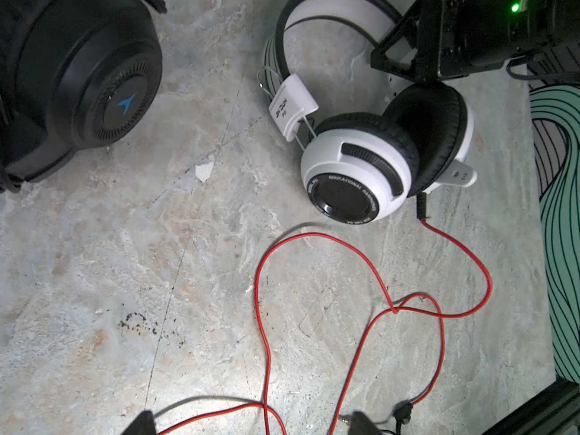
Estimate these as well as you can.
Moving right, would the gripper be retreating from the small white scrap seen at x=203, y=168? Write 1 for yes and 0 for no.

1

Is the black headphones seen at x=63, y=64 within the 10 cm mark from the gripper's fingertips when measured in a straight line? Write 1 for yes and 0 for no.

0

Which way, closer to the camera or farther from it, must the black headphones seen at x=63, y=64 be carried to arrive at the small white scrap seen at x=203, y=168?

farther

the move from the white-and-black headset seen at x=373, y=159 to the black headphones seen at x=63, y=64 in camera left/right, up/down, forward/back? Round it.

left by 19 cm, then up by 2 cm, then back by 8 cm

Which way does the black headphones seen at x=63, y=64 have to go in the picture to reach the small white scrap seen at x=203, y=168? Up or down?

down

